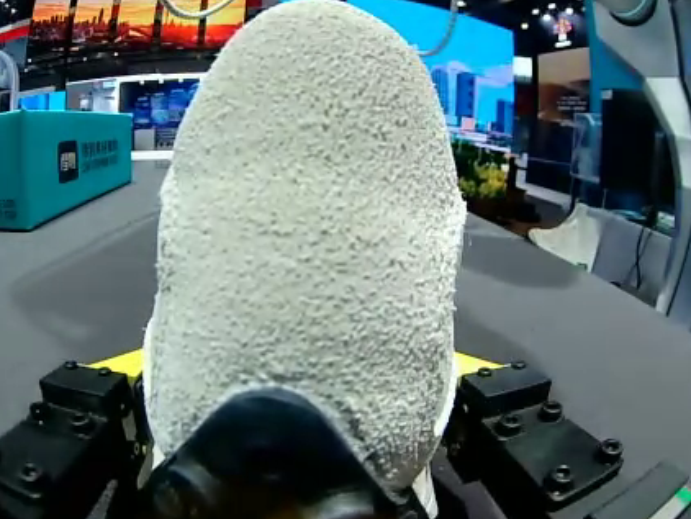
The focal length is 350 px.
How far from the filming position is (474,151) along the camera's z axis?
241.0 cm

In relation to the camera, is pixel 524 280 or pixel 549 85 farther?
pixel 549 85

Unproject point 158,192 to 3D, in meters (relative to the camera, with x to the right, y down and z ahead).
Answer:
(-0.315, -0.109, 0.515)

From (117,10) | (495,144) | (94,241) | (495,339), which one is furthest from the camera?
(117,10)

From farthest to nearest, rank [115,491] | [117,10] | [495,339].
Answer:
[117,10]
[495,339]
[115,491]

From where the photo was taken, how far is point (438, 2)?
158.56 inches

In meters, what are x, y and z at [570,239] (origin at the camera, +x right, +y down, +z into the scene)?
(1.333, -0.079, 1.732)

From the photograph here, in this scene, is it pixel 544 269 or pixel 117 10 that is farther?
pixel 117 10

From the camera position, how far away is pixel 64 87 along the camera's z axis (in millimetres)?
3612

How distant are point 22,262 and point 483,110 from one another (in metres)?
2.95

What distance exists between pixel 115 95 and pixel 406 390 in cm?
589.5

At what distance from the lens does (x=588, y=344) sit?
0.18m

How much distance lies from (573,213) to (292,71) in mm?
2265

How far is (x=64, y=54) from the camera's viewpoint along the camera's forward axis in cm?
338.0

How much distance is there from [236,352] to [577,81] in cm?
528.1

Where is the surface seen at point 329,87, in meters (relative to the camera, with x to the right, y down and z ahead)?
(-0.002, -0.031, 0.057)

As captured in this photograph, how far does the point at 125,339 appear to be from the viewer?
15.3cm

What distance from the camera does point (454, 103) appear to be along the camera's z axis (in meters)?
2.41

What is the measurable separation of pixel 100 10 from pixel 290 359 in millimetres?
6299

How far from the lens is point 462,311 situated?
22.3 cm

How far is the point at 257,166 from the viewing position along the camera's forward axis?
0.06m

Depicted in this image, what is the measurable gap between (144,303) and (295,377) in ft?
0.59

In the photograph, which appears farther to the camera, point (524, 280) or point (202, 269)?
point (524, 280)
